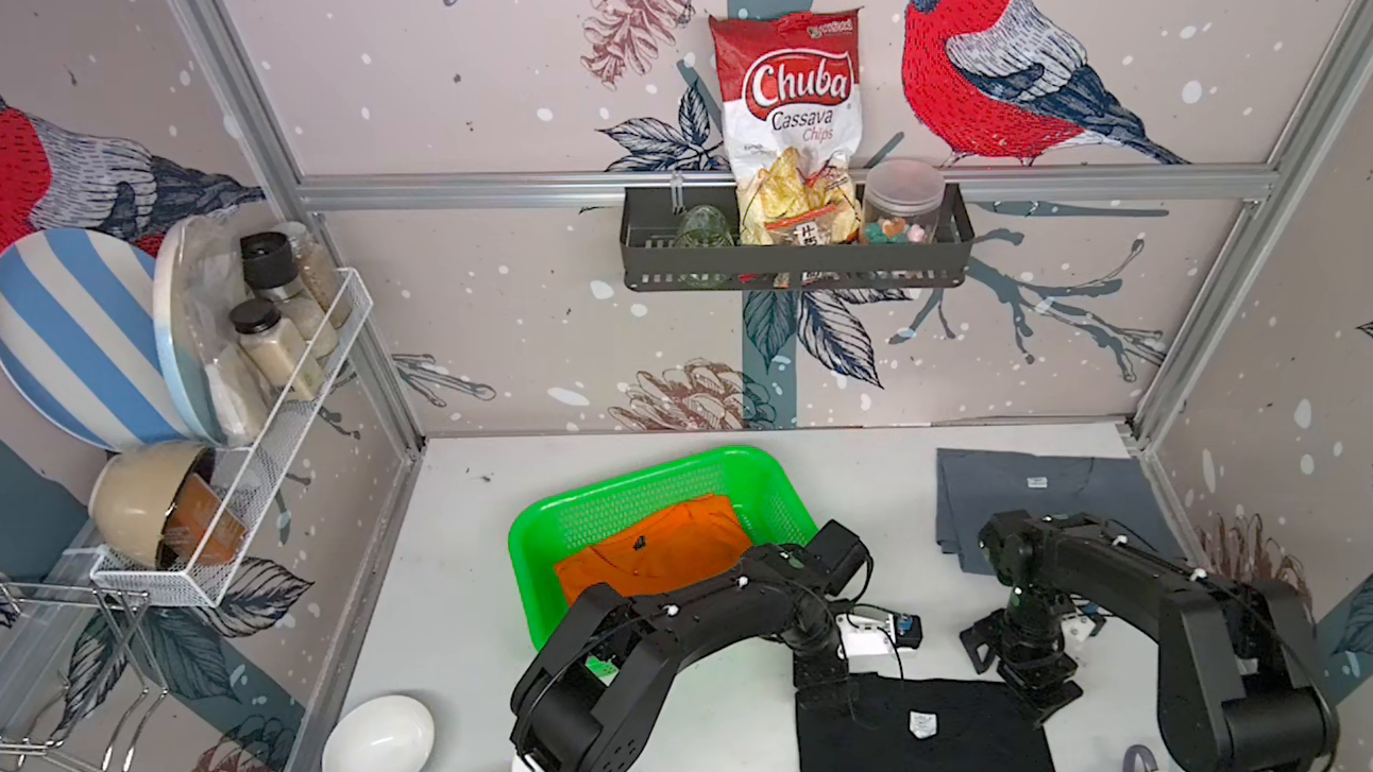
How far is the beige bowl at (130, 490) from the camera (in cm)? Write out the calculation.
Actual size ≈ 6.8 cm
Edge pixels: (92, 475), (169, 505)
Size in pixels = √((169 − 92)² + (505 − 475)²) = 83 px
Focal length ≈ 770 px
Depth = focal length × actual size / size in pixels = 770 × 6.8 / 83 = 63.1 cm
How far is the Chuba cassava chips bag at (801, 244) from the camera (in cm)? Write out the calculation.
Actual size ≈ 14.6 cm
Edge pixels: (740, 245), (862, 244)
Size in pixels = √((862 − 740)² + (245 − 244)²) = 122 px
Depth = focal length × actual size / size in pixels = 770 × 14.6 / 122 = 92.1 cm
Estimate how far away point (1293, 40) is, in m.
0.85
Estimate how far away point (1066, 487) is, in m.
1.14
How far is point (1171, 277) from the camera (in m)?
1.10
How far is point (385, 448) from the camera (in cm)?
124.0
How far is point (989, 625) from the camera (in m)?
0.89
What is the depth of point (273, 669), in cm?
93.4
